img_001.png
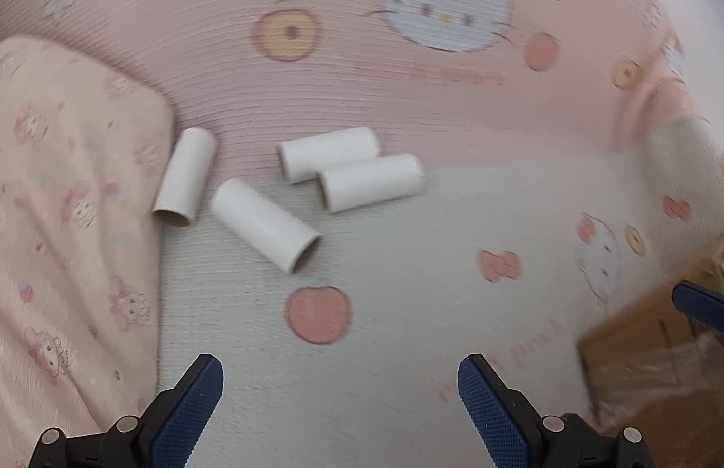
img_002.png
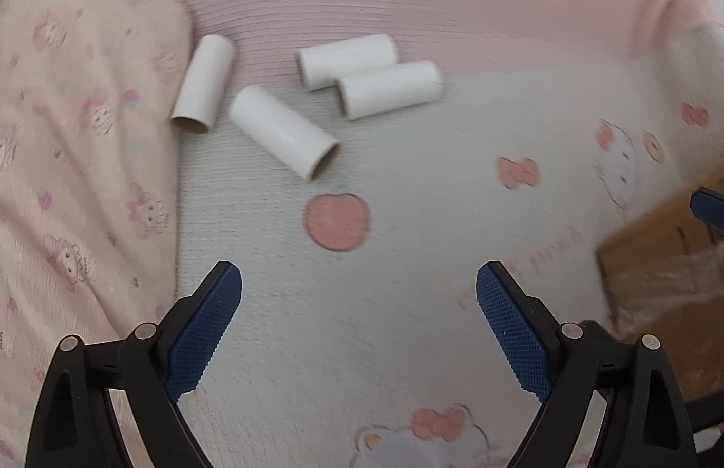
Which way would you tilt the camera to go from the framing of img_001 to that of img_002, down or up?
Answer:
down
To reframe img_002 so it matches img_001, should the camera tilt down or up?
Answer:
up
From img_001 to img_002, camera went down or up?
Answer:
down
